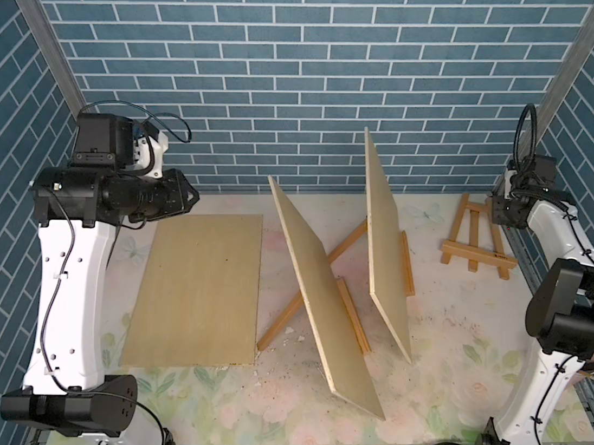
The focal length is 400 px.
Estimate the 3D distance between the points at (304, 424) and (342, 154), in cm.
71.8
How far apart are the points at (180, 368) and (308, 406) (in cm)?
29.3
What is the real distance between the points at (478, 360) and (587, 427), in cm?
23.1
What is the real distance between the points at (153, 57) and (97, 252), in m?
0.653
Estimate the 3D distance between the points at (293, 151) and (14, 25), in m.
0.685
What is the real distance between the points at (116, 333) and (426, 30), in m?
0.990
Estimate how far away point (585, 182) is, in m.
0.918
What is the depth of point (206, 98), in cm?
101.8
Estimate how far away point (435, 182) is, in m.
1.245
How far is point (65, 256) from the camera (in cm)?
41.7
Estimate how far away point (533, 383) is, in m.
0.604
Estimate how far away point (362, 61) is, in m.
0.942
